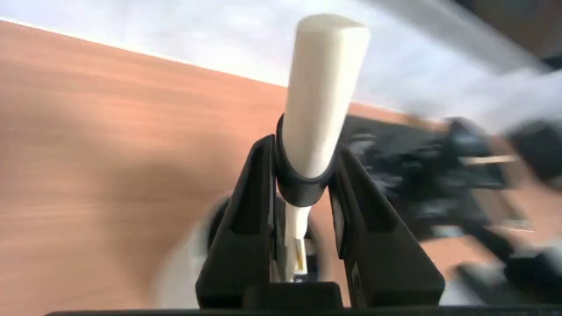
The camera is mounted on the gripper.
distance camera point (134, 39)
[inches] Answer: 23.7 inches
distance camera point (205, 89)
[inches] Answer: 24.8 inches
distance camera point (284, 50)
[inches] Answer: 28.8 inches
